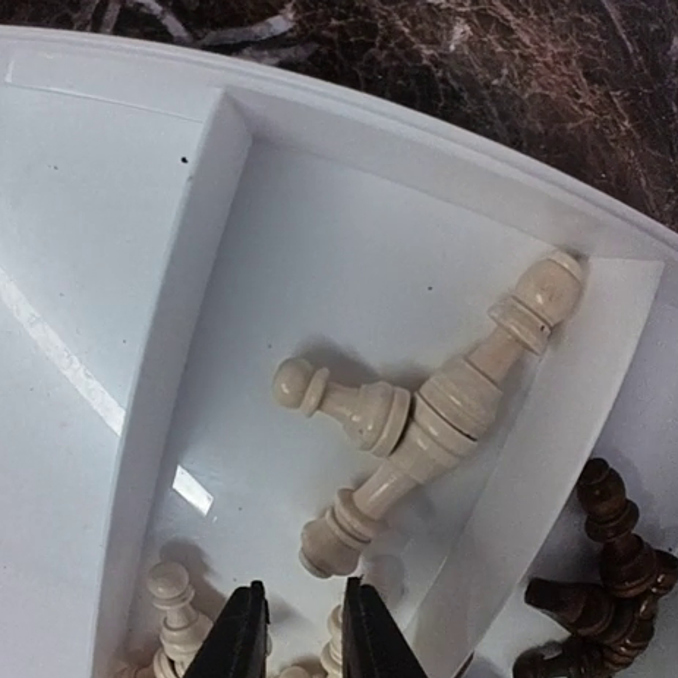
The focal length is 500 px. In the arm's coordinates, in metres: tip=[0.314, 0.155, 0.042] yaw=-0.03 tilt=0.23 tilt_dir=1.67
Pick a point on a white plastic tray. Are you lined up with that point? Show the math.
White plastic tray: at (24, 368)
Spot straight below the gripper: (307, 556)
Offset right in the image ~ -0.072 m
Offset up in the image ~ 0.043 m
Image right, in the arm's axes = (cos(yaw), sin(yaw)) = (cos(-0.03), sin(-0.03)) = (1.000, -0.030)
Image up, in the arm's axes = (-sin(yaw), cos(yaw)) = (0.030, 1.000)
Move = offset right * image right + offset up * image up = -0.072 * (1.000, -0.030) + 0.043 * (0.030, 1.000) = (-0.071, 0.045) m
New position = tip + move = (0.314, 0.155) + (-0.071, 0.045) = (0.243, 0.200) m
Length of the move = sqrt((-0.071)**2 + 0.045**2) = 0.084 m
Lined up (within 0.02 m)? 0.084 >= 0.02, so no
